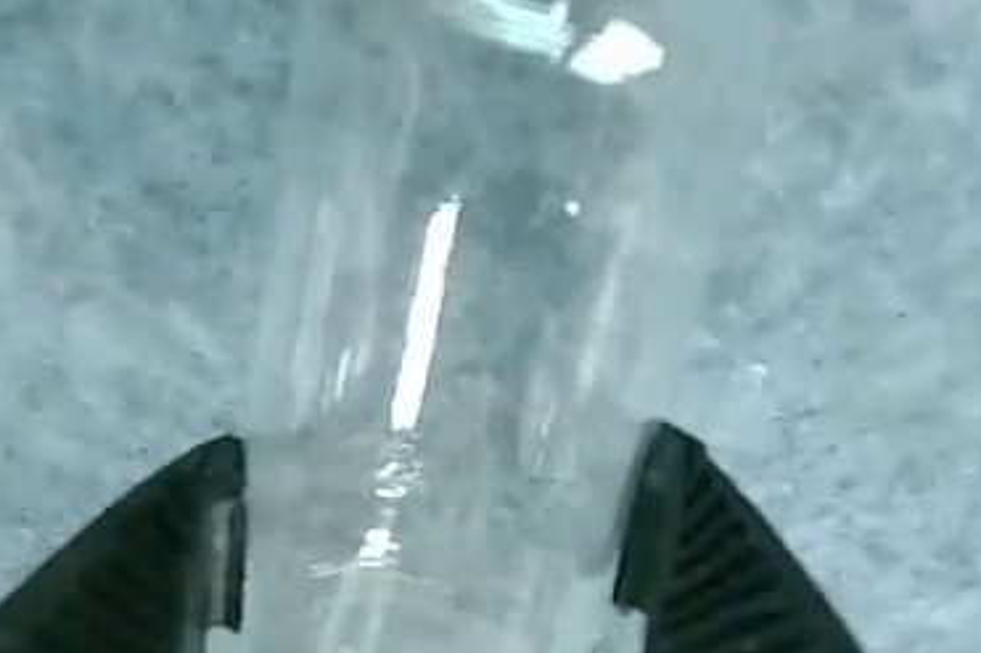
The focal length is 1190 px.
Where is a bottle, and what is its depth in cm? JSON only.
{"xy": [535, 43], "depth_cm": 11.4}
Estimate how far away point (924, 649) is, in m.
0.154
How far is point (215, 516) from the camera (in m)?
0.110
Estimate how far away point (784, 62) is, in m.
0.120
